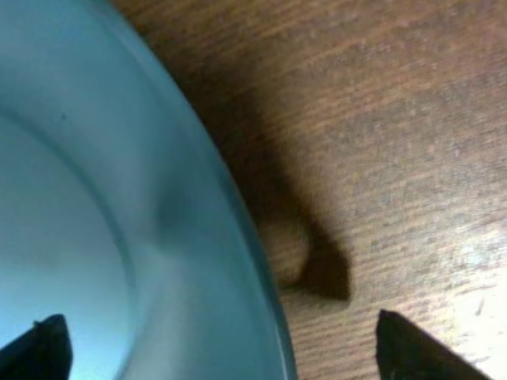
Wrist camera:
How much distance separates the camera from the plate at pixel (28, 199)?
About 0.109 meters.
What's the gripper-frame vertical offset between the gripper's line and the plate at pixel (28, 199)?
Up by 0.023 meters.
